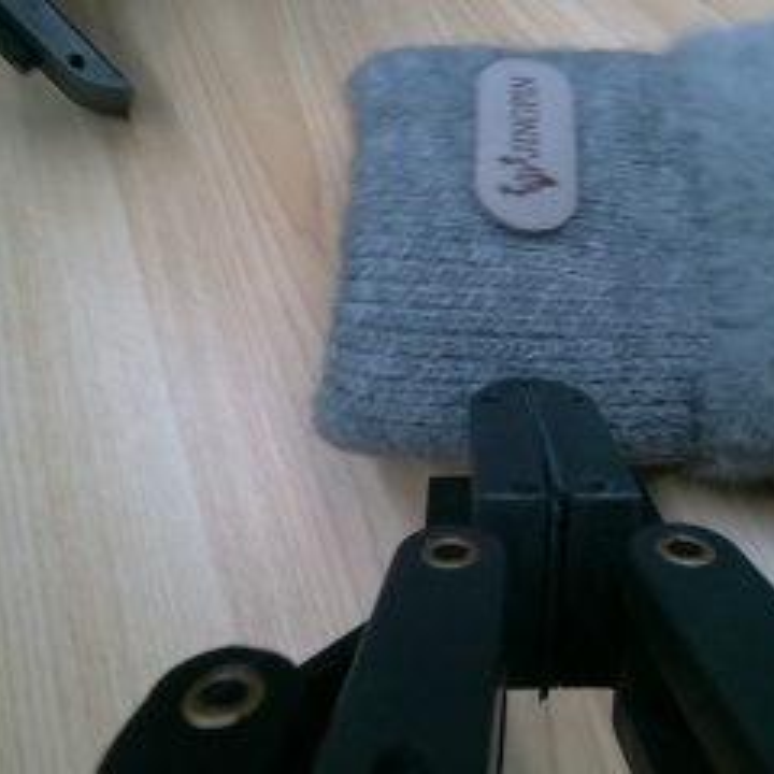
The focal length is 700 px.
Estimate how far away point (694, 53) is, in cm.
14.6
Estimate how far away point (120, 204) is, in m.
0.162
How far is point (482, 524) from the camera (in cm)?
7.6
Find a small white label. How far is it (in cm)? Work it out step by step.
Location: (527, 182)
Edge pixels: (478, 145), (575, 145)
Size in the image = 575 - 478 = 97 px
True size: about 1.8 cm
Depth = focal length * true size / size in the image = 700 * 1.8 / 97 = 13.0 cm
